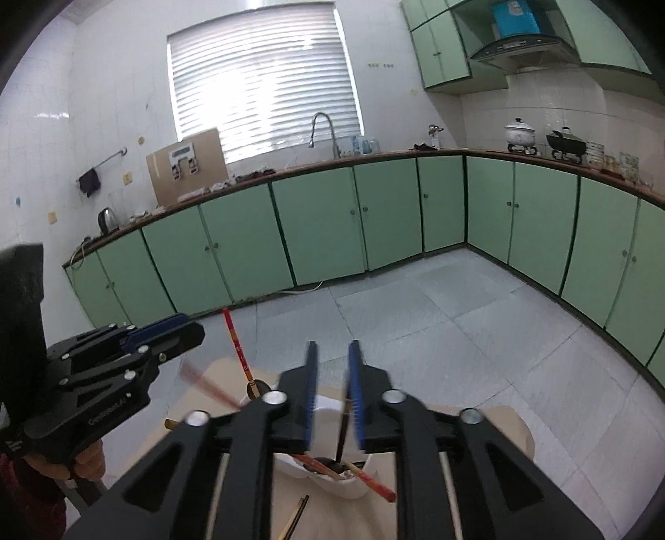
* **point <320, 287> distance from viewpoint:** 172 cm
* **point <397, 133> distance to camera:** 186 cm
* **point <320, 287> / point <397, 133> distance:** 146 cm
